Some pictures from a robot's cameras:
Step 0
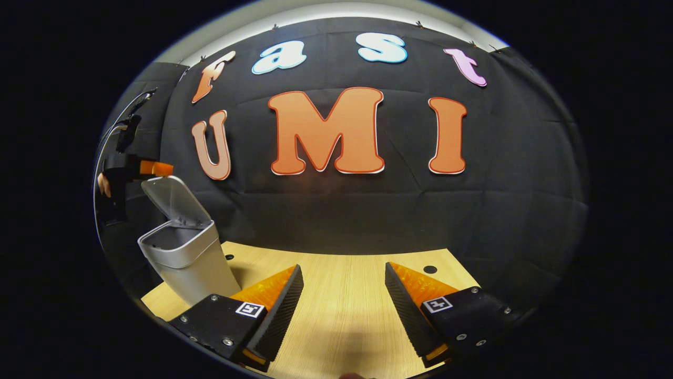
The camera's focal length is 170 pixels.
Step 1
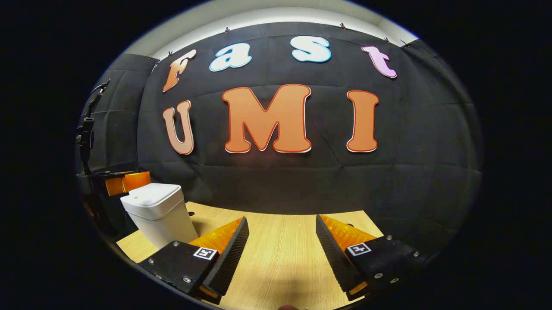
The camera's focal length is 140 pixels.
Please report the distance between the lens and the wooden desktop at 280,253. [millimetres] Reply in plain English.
The image puts the wooden desktop at 280,253 at a depth of 383 mm.

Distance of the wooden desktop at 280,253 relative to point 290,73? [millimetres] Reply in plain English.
Taking depth into account, point 290,73 and the wooden desktop at 280,253 are 793 mm apart.

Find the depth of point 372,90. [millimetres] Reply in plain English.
The depth of point 372,90 is 417 mm.

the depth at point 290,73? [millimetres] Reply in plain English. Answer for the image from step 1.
Seen from the camera, point 290,73 lies at a depth of 461 mm.

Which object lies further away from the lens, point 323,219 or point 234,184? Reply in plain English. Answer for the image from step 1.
Between point 323,219 and point 234,184, the object deeper in the scene is point 234,184.

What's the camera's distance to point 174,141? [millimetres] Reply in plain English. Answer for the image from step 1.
The range from the camera to point 174,141 is 612 mm.

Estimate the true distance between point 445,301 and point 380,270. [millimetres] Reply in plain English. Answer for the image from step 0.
As the crow flies, point 445,301 to point 380,270 is 529 mm.

